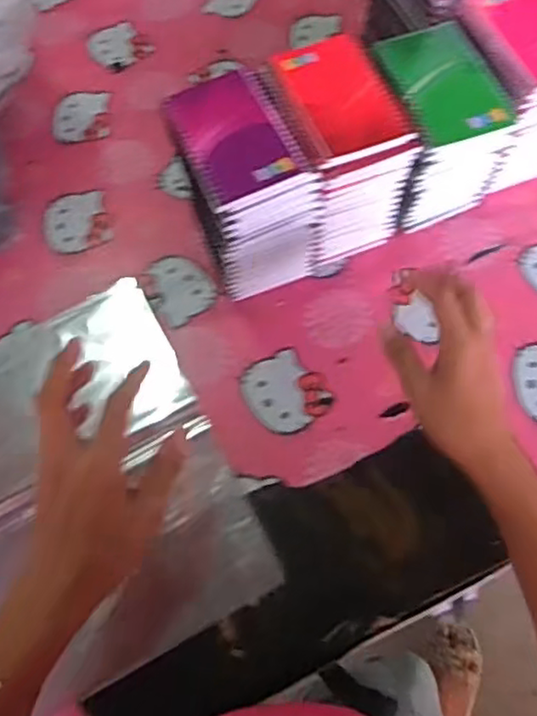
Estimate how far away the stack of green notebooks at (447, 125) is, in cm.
67.4
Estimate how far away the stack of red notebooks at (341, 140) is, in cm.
66.2
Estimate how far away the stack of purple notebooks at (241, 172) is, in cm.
64.4
